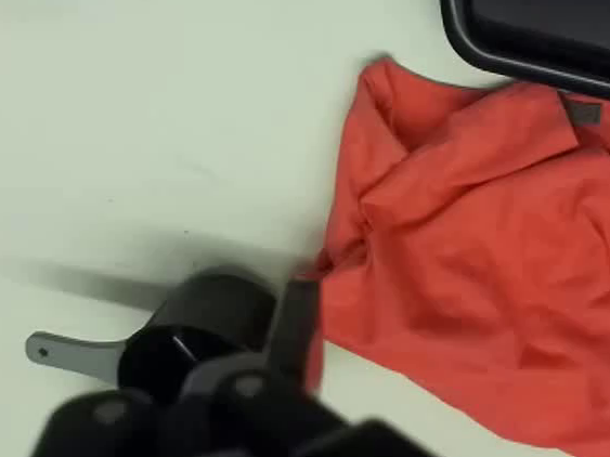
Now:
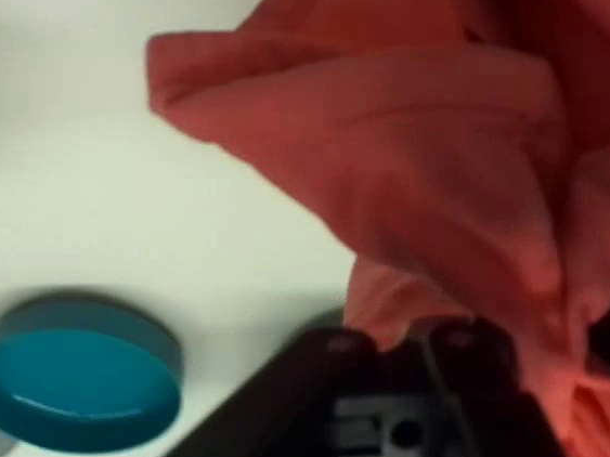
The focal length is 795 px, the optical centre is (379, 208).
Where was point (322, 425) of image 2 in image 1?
on the gripper
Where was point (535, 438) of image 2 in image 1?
on the gripper
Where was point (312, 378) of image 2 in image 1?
on the gripper
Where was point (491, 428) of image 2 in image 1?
on the gripper
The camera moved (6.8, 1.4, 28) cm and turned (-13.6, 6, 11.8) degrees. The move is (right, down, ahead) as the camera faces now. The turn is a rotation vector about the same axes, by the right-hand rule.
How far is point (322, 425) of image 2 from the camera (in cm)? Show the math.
Match in image 1: it moves with the camera, so can't triangulate
Depth by eye: about 11.1 cm
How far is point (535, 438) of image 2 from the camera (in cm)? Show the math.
Match in image 1: it moves with the camera, so can't triangulate
Depth by eye: about 9.6 cm
